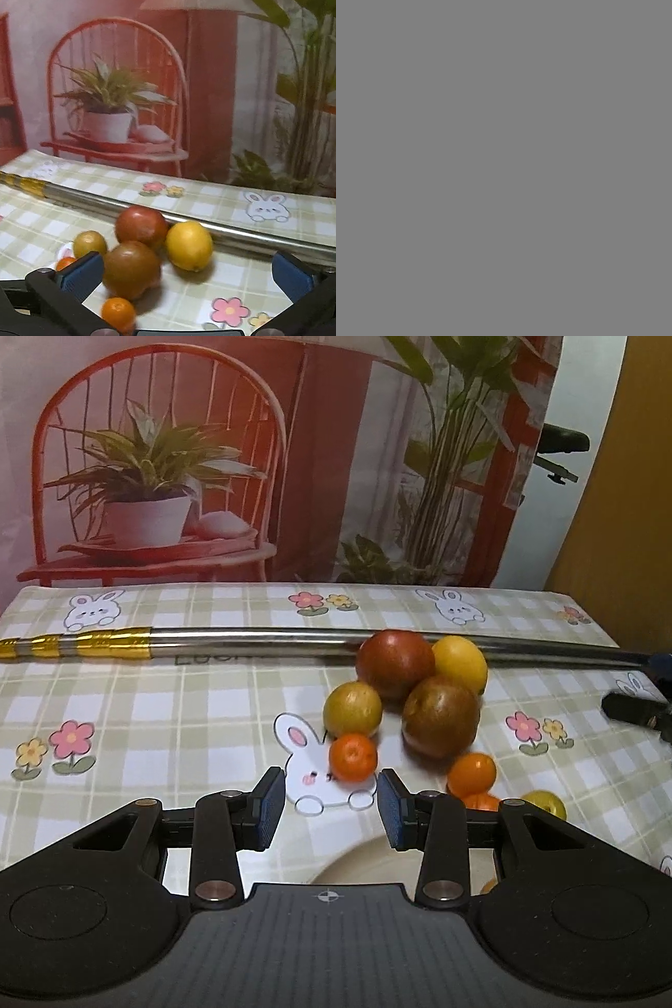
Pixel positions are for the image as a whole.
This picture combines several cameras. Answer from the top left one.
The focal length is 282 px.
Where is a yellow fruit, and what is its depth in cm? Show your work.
Position in the image: (189, 245)
Edges: (189, 221), (189, 272)
Size in the image = 272 - 221 = 51 px
True size ≈ 6.2 cm
Distance from the camera = focal length · true size / size in the image = 282 · 6.2 / 51 = 34.3 cm
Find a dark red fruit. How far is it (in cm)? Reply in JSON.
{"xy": [141, 226], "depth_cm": 33.8}
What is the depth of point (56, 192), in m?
0.46
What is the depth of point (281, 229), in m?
0.41
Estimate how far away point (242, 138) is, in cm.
68.3
